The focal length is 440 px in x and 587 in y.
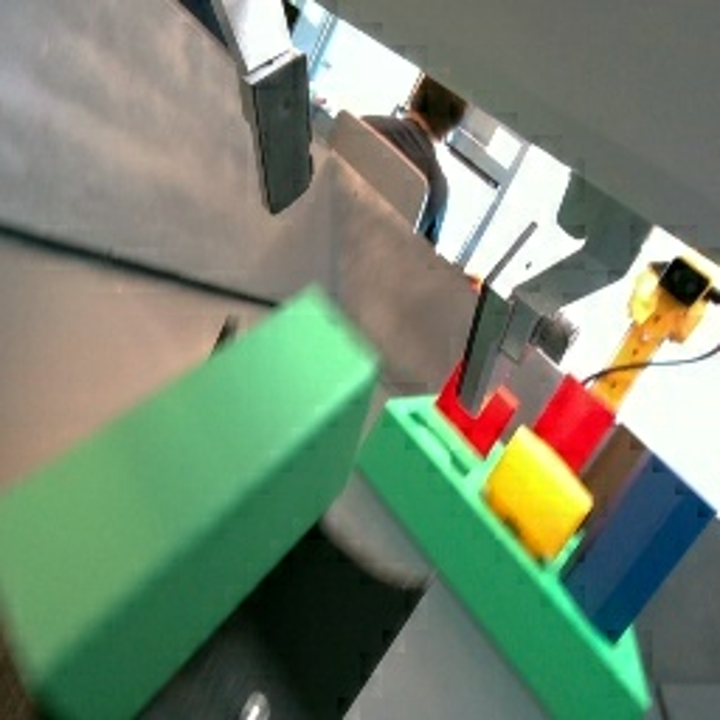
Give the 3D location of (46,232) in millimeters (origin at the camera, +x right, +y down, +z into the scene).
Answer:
(-203, -64, 289)

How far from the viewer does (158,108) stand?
386 millimetres

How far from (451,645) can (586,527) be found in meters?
0.259

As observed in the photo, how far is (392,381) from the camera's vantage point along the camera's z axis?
610mm

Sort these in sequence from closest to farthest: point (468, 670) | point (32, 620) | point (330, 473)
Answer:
point (32, 620) < point (330, 473) < point (468, 670)

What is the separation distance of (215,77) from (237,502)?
1.466 ft

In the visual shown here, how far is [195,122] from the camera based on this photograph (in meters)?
0.427

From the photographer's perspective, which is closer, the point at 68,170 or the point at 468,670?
the point at 468,670

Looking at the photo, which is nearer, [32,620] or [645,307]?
[32,620]

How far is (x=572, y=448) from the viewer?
1.258ft

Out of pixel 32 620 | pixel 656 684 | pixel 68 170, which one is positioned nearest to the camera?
pixel 32 620

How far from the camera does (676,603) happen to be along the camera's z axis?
18.34 inches

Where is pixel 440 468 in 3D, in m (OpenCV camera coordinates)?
(0.068, 0.063, 0.338)

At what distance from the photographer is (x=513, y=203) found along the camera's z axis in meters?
1.722

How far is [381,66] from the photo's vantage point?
75.29 inches

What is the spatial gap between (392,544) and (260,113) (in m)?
0.250

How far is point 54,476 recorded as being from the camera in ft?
0.334

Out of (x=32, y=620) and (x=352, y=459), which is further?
(x=352, y=459)

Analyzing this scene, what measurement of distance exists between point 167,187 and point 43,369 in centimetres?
20.4

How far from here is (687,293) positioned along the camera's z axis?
1.706 feet

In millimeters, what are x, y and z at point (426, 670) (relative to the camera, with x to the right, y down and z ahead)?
(43, 134, 250)

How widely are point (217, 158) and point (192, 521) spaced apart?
406mm

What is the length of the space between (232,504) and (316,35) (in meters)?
2.026
